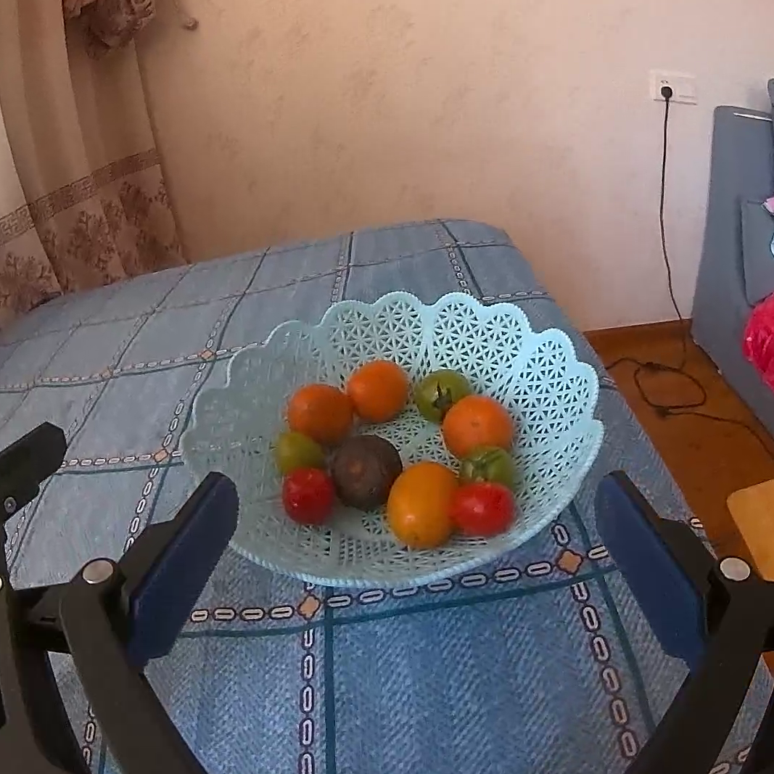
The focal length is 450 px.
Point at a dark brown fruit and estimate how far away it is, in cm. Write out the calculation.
Position in the image: (365, 471)
Endpoints: (343, 503), (379, 436)
Apparent size = sqrt((379 - 343)^2 + (503 - 436)^2) = 76 px
True size ≈ 3.9 cm
Depth = focal length * true size / apparent size = 450 * 3.9 / 76 = 23.1 cm
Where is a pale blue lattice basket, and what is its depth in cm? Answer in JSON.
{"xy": [490, 333], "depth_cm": 28.5}
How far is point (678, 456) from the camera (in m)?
1.052
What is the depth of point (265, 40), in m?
0.920
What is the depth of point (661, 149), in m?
1.109
